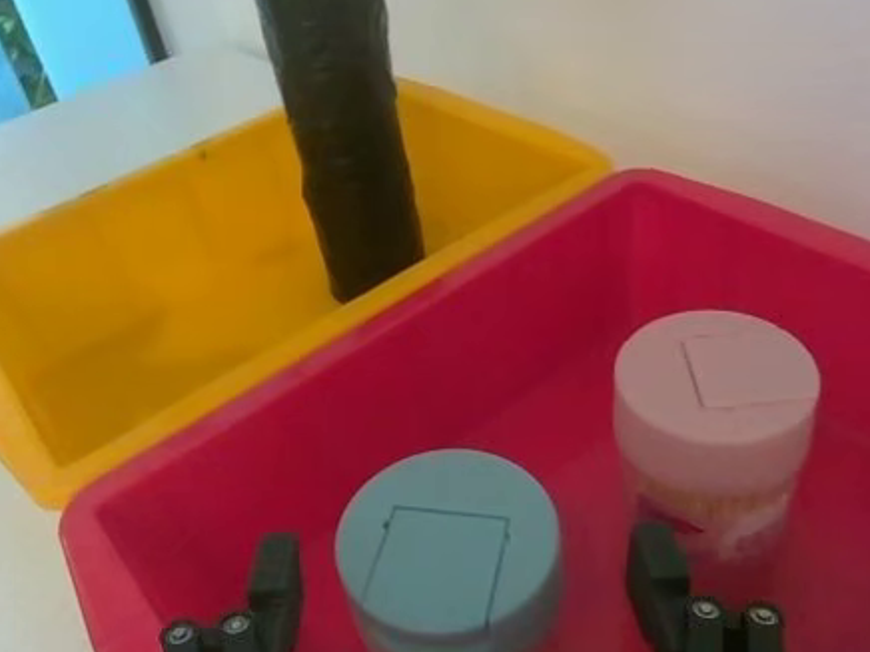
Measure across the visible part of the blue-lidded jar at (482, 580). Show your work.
Actual size ≈ 4.6 cm
Opposite edges: (344, 580), (561, 580)
Size in the image = 561 - 344 = 217 px
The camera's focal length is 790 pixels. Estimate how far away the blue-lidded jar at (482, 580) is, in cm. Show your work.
Distance = focal length · actual size / size in the image = 790 · 4.6 / 217 = 16.7 cm
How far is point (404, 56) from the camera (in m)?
0.487
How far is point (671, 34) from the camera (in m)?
0.340
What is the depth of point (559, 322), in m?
0.300
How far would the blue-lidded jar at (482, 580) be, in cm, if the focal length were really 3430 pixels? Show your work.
Distance = focal length · actual size / size in the image = 3430 · 4.6 / 217 = 72.7 cm
